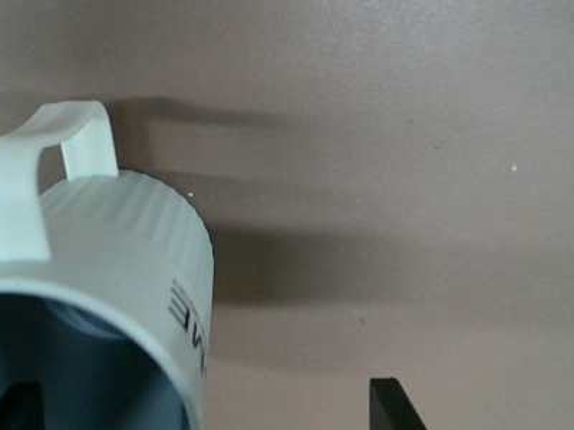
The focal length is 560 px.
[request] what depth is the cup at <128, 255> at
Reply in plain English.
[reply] The cup at <128, 255> sits about 144mm away.
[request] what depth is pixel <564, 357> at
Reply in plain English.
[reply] Pixel <564, 357> sits about 241mm away.
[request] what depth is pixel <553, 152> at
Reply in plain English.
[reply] Pixel <553, 152> sits about 206mm away.
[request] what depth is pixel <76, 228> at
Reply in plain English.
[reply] Pixel <76, 228> sits about 146mm away.
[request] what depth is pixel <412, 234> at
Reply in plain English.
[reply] Pixel <412, 234> sits about 216mm away.
